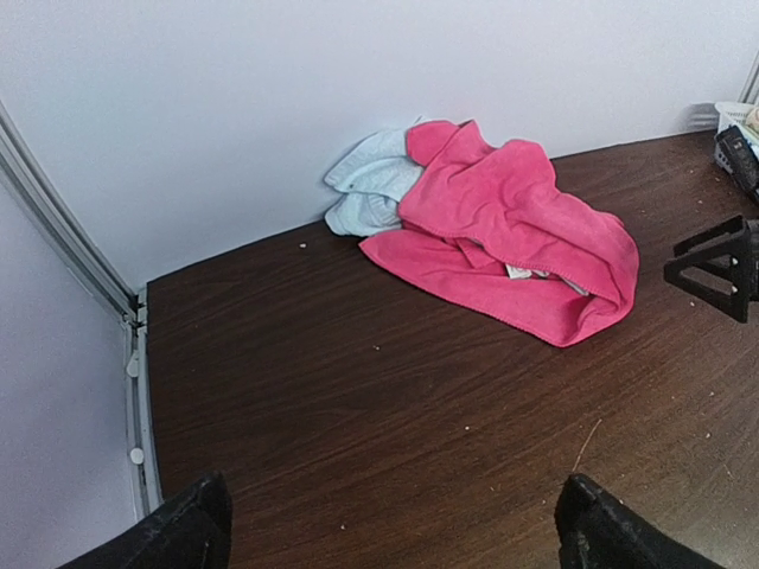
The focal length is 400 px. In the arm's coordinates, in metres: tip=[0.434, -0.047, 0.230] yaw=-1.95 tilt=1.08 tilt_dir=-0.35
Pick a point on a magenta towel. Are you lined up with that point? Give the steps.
Magenta towel: pixel (486, 208)
Where the gripper would land, going straight down: (408, 540)
Error right in the picture: about 0.085 m
Error up in the picture: about 0.298 m
Picture right, in the arm's axes = (cos(yaw), sin(yaw)) = (cos(-1.95), sin(-1.95)) = (-0.370, -0.929)
Picture up, in the arm's axes = (-sin(yaw), cos(yaw)) = (0.929, -0.370)
Move = error right * picture right + error up * picture up = 0.085 * (-0.370, -0.929) + 0.298 * (0.929, -0.370) = (0.245, -0.189) m
Target = tip + move = (0.434, -0.047) + (0.245, -0.189) = (0.679, -0.236) m
Length of the move = sqrt(0.245^2 + (-0.189)^2) = 0.309 m
Lined up (within 0.02 m)? 0.309 >= 0.02, so no
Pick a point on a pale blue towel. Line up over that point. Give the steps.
Pale blue towel: pixel (375, 174)
Where the gripper would land, going straight down: (408, 540)
Error right in the picture: about -0.029 m
Error up in the picture: about 0.344 m
Picture right, in the arm's axes = (cos(yaw), sin(yaw)) = (cos(-1.95), sin(-1.95)) = (-0.370, -0.929)
Picture up, in the arm's axes = (-sin(yaw), cos(yaw)) = (0.929, -0.370)
Move = error right * picture right + error up * picture up = -0.029 * (-0.370, -0.929) + 0.344 * (0.929, -0.370) = (0.330, -0.100) m
Target = tip + move = (0.434, -0.047) + (0.330, -0.100) = (0.764, -0.147) m
Length of the move = sqrt(0.330^2 + (-0.100)^2) = 0.345 m
Lined up before moving (within 0.02 m)? 0.345 >= 0.02, so no
